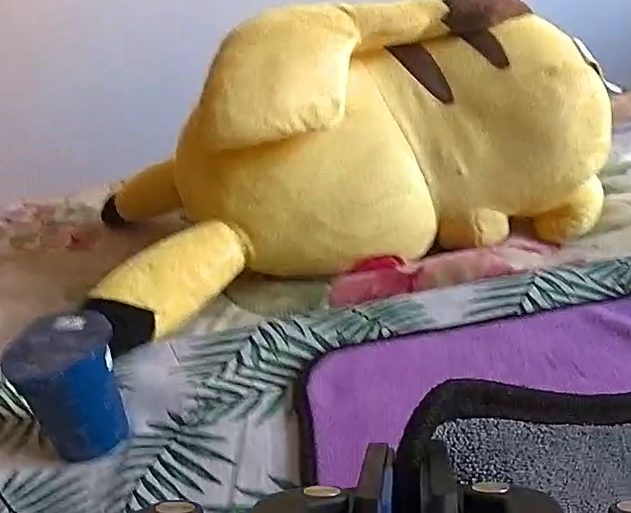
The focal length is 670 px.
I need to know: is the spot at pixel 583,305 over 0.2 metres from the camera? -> Yes.
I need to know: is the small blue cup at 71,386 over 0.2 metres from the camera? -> Yes.
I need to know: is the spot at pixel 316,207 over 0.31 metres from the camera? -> Yes.
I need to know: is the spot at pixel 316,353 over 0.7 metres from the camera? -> No.
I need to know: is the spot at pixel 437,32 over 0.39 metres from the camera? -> Yes.
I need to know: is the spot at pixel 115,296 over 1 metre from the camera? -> No.
